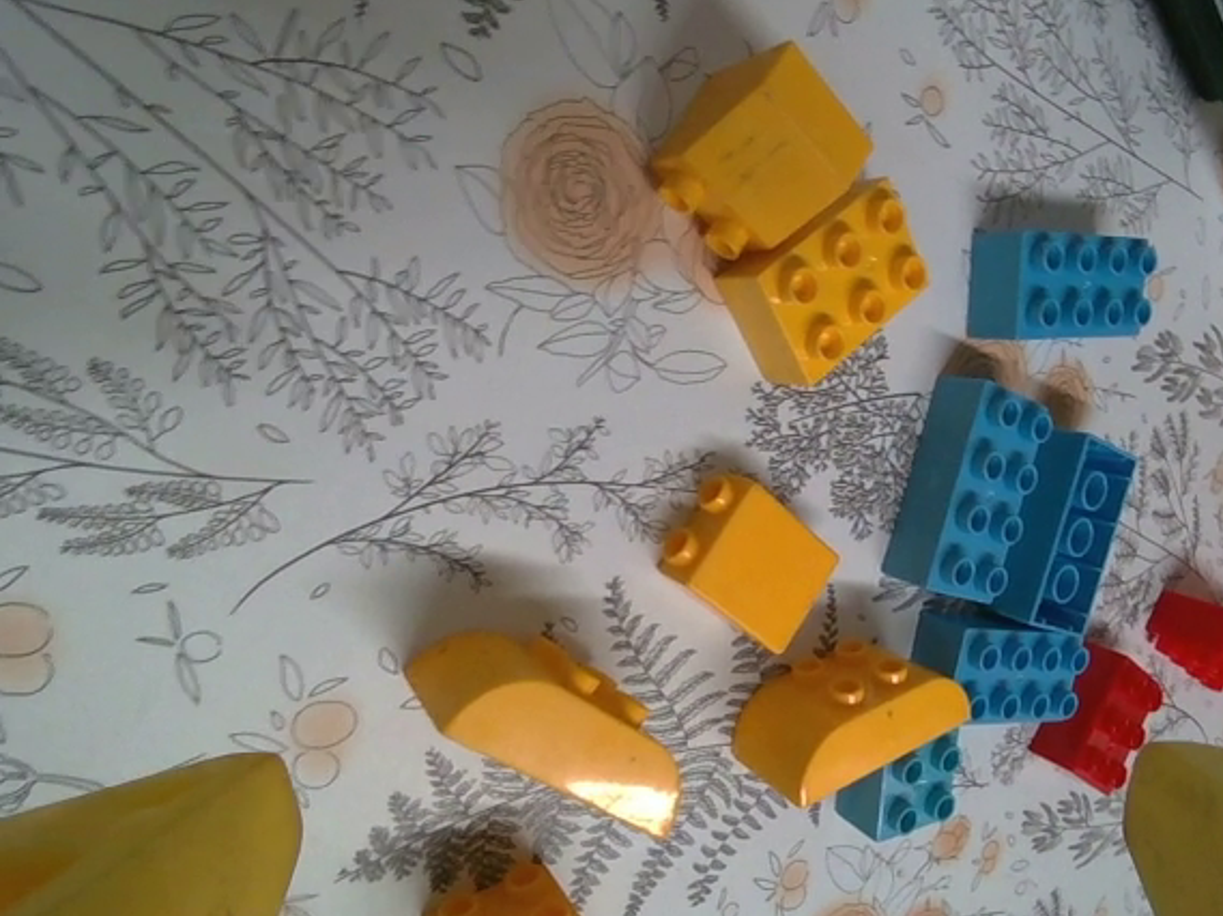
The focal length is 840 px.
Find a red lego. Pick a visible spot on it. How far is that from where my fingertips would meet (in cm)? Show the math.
Where the fingertips would meet: at (711, 785), depth ≈ 9.4 cm
Red lego: at (1090, 745), depth ≈ 30.4 cm
Ahead = object depth - fingertip depth = 30.4 - 9.4 = 21.0 cm
Right of the fingertips ≈ 14.3 cm
Down from the fingertips ≈ 6.3 cm
Distance = √(ahead² + right² + down²) = √(21.0² + 14.3² + 6.3²) = 26.2 cm
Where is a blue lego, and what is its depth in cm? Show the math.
Position in the image: (1039, 284)
Edges: (1062, 233), (1062, 336)
Span in the image = 336 - 233 = 103 px
Actual span ≈ 3.1 cm
Depth = focal length · actual span / span in the image = 840 · 3.1 / 103 = 25.3 cm
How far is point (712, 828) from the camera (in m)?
0.240
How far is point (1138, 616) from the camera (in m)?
0.342
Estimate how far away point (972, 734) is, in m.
0.297
